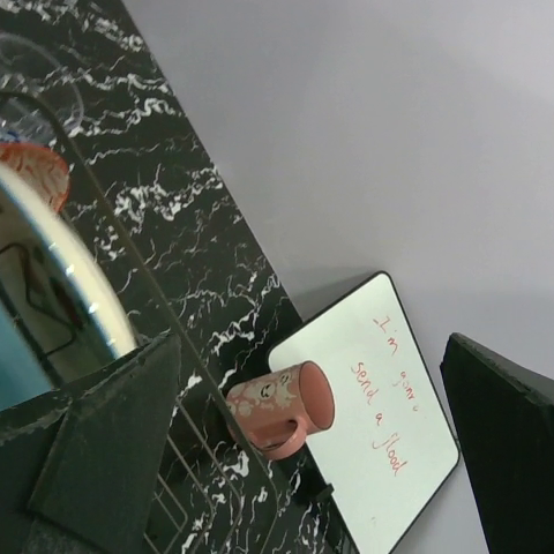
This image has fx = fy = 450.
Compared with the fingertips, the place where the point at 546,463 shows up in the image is lower.
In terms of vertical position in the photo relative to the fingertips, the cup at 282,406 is further down.
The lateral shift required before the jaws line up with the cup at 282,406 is 3.4 cm left.
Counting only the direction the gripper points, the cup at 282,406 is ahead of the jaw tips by 14.3 cm.
